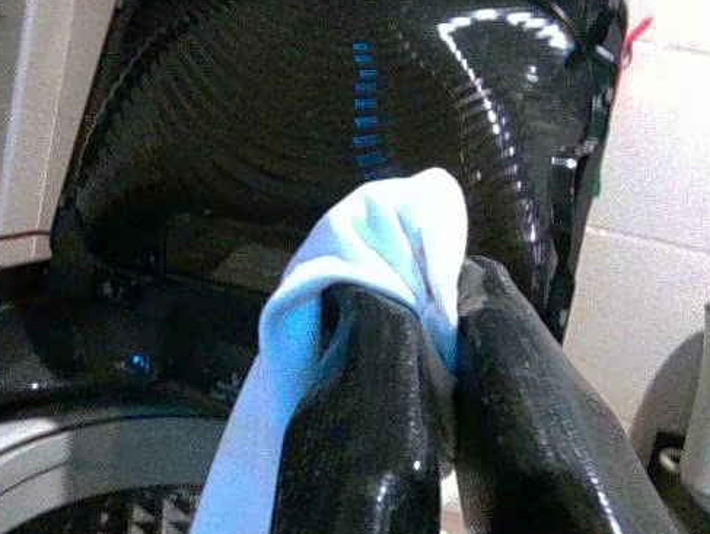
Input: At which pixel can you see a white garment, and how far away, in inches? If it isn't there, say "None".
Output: [376, 244], 3 inches
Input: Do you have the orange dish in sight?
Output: nope
